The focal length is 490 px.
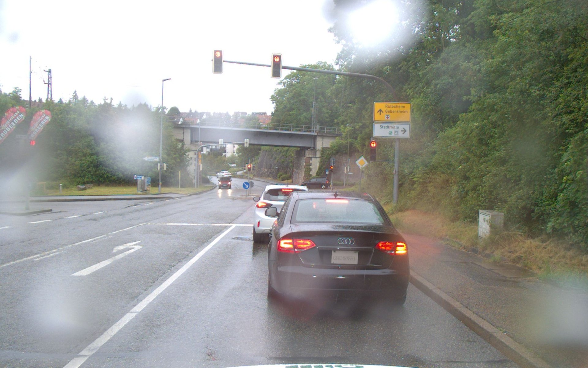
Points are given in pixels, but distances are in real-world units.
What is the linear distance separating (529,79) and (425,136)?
910 centimetres

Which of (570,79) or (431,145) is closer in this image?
(570,79)

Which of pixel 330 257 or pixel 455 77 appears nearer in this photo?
pixel 330 257

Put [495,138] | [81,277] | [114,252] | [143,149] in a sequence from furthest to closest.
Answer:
[143,149] > [495,138] > [114,252] > [81,277]

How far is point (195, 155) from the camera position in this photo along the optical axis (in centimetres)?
7655

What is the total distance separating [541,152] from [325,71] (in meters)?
12.1

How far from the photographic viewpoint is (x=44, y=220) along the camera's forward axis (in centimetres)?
1871

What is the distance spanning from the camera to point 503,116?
1254cm

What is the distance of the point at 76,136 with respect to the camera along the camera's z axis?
199ft

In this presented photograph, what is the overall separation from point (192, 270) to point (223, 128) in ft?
229

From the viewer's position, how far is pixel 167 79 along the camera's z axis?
1772 inches

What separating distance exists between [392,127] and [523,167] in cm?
1047

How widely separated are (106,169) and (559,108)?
5658 centimetres

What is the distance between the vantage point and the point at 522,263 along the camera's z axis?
32.0 feet

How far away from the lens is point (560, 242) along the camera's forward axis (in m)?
9.74

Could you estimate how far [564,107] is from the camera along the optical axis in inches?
385

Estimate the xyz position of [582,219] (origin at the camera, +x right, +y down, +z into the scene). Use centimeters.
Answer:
(504, 65, 877)

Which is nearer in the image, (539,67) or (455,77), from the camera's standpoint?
(539,67)

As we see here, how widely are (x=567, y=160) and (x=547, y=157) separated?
2.08 feet

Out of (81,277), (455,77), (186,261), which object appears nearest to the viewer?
(81,277)

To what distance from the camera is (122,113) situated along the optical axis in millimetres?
70399

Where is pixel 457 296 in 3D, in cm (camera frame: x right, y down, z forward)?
(199, 138, 620)

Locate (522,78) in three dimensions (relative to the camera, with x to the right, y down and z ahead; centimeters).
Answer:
(562, -246, 1241)
